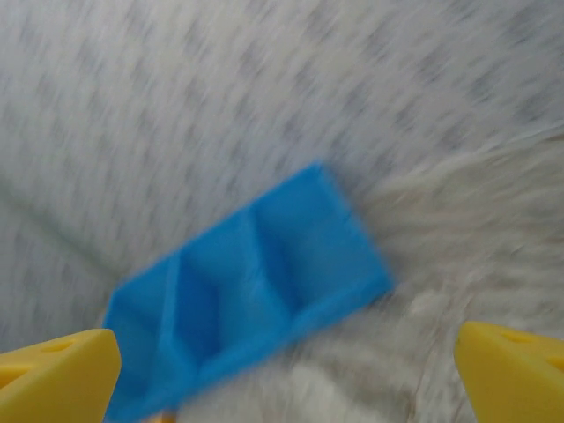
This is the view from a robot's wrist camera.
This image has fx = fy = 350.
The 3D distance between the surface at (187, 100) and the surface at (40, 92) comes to 10.8 inches.
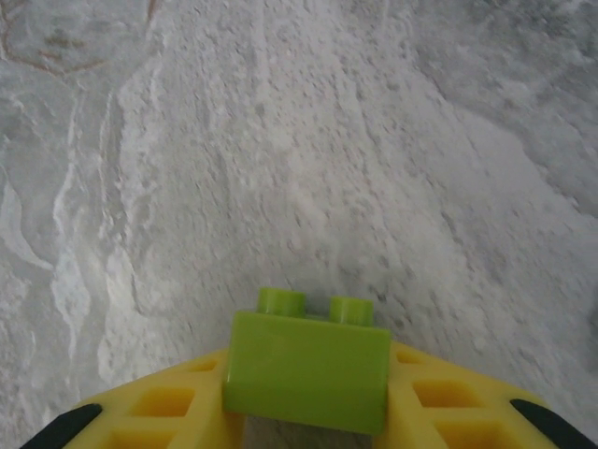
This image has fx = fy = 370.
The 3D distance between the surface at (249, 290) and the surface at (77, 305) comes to 2.2 inches.
